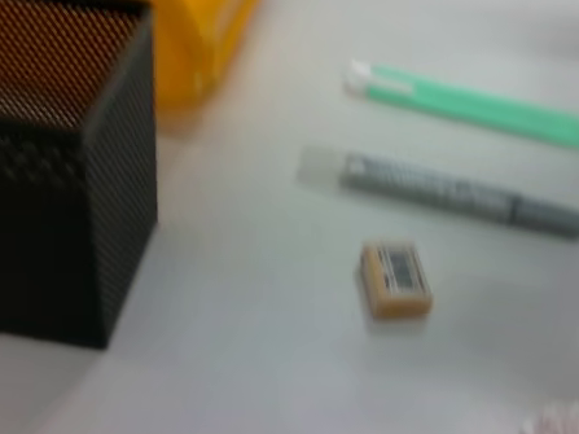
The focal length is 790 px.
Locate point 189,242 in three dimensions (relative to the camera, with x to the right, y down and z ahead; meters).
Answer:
(-0.042, 0.011, 0.330)

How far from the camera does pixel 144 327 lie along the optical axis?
0.978 feet

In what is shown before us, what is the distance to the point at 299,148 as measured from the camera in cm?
38.1

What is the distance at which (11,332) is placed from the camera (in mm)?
288

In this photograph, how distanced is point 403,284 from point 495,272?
1.99 inches

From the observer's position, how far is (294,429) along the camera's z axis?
275 millimetres

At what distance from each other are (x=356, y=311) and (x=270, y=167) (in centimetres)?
9.0

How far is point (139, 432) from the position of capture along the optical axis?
268 mm

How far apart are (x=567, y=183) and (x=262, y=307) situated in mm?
169

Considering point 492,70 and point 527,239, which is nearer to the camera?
point 527,239

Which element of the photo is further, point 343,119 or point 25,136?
point 343,119

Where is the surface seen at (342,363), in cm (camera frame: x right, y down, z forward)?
(2.0, 5.5, 29.6)

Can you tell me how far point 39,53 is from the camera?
0.923ft

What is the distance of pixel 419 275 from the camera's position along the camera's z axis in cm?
31.3

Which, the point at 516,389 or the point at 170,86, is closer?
the point at 516,389

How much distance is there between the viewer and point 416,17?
1.561 feet

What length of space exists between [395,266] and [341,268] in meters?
0.025
